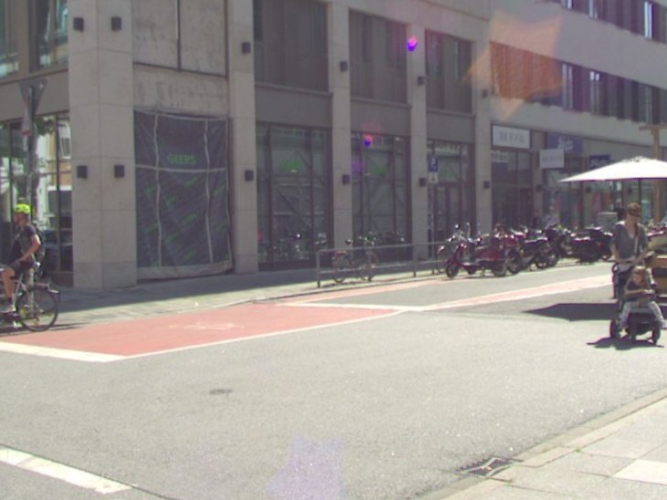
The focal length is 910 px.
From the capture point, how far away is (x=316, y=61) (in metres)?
26.6

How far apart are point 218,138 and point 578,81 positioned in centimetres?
2349

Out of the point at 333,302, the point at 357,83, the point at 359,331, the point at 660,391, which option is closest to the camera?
the point at 660,391

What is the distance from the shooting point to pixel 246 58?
24050mm

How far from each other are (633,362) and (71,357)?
6.59 meters

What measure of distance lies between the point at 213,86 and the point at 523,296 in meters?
10.6

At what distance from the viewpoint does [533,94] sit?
125 feet

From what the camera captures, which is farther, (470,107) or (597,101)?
(597,101)

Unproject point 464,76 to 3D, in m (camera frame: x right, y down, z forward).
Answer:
(4.79, -6.16, 33.30)

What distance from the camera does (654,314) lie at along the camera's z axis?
1148 centimetres

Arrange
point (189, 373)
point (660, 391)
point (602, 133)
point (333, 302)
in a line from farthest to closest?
point (602, 133)
point (333, 302)
point (189, 373)
point (660, 391)

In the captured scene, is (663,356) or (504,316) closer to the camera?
(663,356)

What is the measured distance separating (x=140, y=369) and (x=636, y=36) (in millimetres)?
42531

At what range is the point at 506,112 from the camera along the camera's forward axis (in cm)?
3636

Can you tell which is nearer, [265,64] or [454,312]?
[454,312]

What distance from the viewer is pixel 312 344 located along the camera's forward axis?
1171 centimetres

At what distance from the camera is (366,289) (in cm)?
2125

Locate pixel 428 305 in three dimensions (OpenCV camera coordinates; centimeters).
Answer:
(167, 95, 1624)

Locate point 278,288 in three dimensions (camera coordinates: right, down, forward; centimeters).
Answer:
(-127, 86, 2089)

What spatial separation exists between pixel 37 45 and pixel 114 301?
25.3 feet

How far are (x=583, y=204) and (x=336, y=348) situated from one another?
33.0 meters

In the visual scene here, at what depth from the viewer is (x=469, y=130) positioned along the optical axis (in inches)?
1299

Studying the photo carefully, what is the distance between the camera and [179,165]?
22.5 meters
